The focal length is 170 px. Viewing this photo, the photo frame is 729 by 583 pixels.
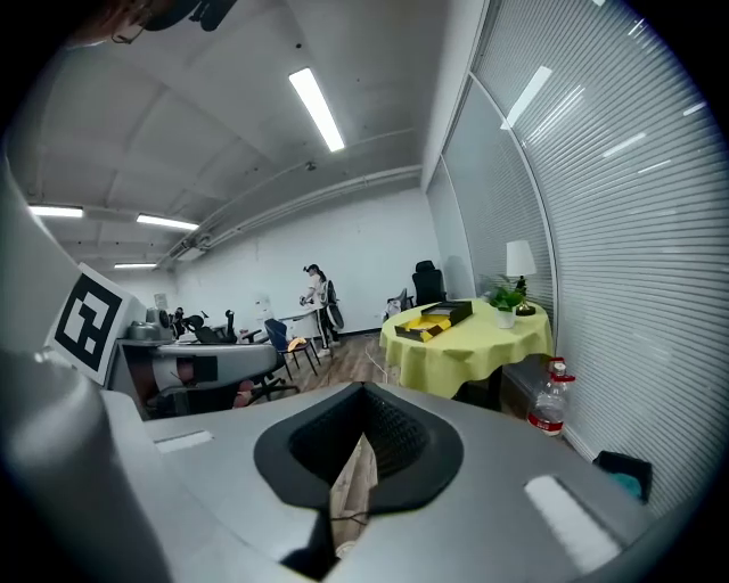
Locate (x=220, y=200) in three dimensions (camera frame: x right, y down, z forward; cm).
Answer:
(-328.4, -210.2, 298.5)

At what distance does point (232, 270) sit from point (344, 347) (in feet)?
11.63

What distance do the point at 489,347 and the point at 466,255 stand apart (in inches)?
61.72

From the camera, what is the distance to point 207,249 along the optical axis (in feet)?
12.28

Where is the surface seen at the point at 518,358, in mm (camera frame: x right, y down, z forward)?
(586, 248, 495)

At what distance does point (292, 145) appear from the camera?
7.846ft

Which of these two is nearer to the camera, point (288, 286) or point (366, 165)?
point (366, 165)

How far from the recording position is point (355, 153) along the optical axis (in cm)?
254.3

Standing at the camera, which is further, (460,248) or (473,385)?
(460,248)

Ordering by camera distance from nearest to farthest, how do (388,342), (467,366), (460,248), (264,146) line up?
(467,366) → (388,342) → (460,248) → (264,146)

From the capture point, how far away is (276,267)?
11.657ft

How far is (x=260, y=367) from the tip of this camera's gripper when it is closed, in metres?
0.10

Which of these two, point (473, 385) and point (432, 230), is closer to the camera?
point (473, 385)

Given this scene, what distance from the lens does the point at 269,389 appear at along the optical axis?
1545 mm

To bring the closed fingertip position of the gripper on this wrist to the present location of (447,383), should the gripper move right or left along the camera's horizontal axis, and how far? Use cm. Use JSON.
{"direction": "right", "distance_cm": 34.5}

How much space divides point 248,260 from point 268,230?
883 millimetres

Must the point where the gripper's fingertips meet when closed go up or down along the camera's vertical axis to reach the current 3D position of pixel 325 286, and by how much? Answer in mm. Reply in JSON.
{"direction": "up", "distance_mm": 157}

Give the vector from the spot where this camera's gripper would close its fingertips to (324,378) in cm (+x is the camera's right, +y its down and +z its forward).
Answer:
(-47.1, 98.7, 181.4)

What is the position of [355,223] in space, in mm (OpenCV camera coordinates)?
(-150, -1332, 3189)

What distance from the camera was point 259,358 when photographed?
0.457ft

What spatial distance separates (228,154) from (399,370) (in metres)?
4.29

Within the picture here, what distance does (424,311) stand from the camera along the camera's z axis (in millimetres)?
996

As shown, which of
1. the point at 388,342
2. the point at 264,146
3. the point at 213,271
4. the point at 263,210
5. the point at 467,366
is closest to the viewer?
the point at 467,366

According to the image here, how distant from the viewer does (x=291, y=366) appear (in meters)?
2.41

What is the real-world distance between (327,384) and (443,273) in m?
2.46

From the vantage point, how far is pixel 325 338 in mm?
2715

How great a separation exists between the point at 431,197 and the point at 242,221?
407.4cm
